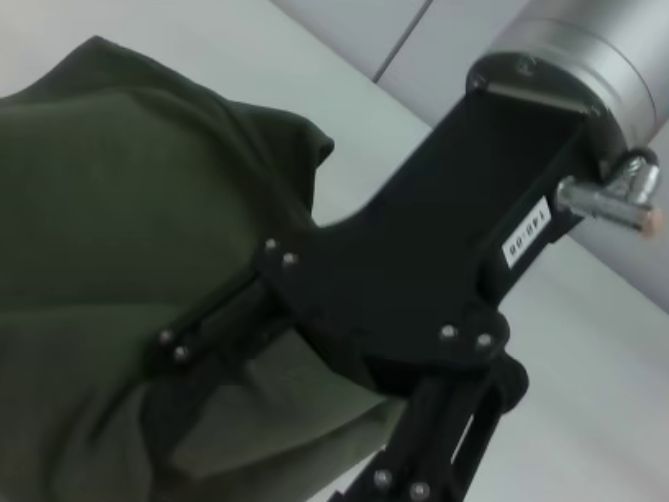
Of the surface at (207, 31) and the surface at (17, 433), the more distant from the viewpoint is the surface at (207, 31).
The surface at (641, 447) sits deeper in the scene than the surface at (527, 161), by 347 mm.
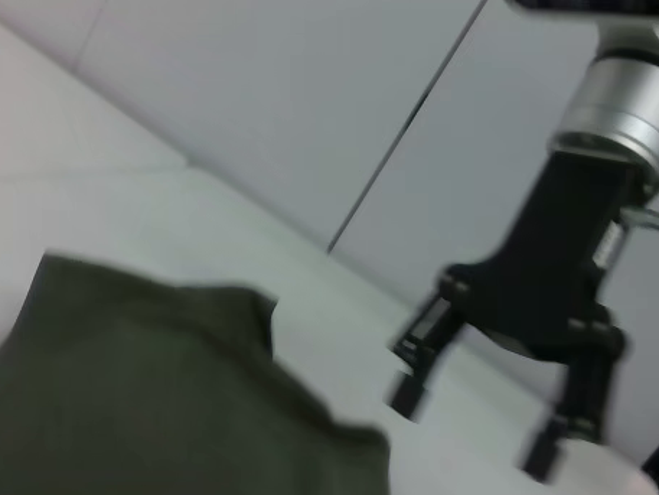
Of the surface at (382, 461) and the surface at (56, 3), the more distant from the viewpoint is the surface at (56, 3).
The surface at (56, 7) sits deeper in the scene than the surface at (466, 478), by 388 mm.
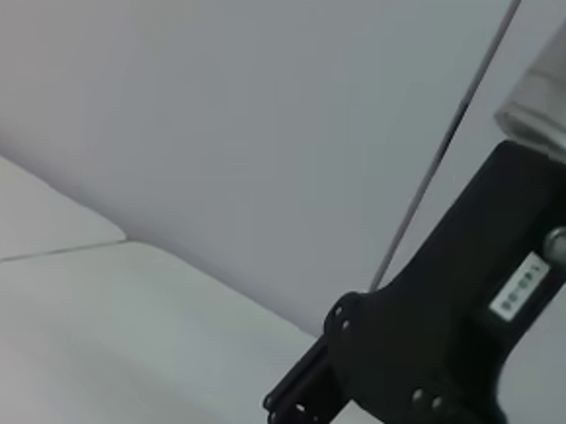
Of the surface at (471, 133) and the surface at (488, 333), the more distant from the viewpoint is the surface at (471, 133).
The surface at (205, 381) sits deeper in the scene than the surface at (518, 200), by 326 mm.
